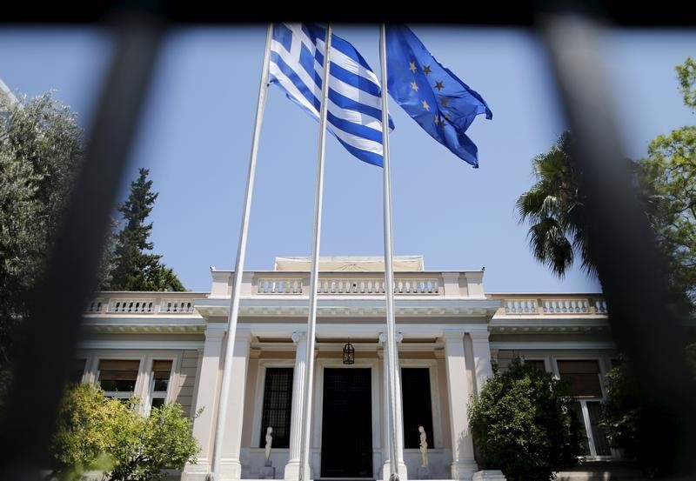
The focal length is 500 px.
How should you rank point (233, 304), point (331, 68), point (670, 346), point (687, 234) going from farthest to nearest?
point (687, 234), point (331, 68), point (233, 304), point (670, 346)

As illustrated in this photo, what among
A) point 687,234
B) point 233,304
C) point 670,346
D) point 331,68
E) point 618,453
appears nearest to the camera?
point 670,346

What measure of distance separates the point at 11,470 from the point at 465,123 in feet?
31.7

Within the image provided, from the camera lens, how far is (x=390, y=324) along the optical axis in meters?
8.35

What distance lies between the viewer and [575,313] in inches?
707

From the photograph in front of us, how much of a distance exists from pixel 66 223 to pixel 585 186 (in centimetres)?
122

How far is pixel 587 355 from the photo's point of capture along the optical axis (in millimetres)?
17328

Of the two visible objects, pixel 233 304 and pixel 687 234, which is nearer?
pixel 233 304

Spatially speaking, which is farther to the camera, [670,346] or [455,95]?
[455,95]

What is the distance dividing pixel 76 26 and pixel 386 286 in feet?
25.2

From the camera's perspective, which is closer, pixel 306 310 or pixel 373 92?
pixel 373 92

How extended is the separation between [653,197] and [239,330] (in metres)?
12.2

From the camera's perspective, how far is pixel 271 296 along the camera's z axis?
55.7 feet

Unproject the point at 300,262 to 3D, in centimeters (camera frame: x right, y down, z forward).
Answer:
(-248, 114, 2639)

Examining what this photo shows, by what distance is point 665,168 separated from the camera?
14.1 metres

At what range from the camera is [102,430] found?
40.6ft

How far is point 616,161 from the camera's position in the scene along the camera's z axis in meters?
1.21

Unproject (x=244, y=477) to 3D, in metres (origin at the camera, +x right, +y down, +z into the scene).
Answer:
(-3.25, 7.49, 15.89)

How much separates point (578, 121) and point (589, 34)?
10.4 inches

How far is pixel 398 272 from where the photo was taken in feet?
57.6

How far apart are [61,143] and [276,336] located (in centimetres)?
880

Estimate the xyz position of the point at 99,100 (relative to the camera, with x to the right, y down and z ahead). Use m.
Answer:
(-0.63, -0.35, 1.27)

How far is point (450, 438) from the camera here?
1655 centimetres
